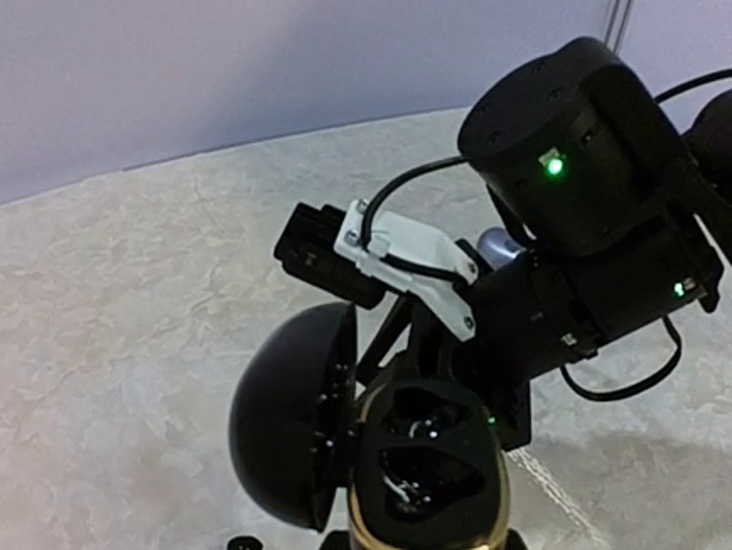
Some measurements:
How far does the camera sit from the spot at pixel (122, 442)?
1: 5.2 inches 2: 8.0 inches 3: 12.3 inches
3
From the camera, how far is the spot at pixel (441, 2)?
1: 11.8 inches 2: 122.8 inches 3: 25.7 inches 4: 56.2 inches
3
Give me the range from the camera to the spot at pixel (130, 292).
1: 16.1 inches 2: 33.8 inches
1
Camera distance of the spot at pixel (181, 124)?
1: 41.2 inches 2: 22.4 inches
2
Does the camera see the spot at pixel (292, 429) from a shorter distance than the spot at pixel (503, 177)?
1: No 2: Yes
2
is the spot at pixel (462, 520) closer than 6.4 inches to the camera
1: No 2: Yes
2
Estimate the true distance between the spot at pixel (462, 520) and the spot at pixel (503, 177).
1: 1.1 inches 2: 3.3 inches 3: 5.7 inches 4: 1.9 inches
3
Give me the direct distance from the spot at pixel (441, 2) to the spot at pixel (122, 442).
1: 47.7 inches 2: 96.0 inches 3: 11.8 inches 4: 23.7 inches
4
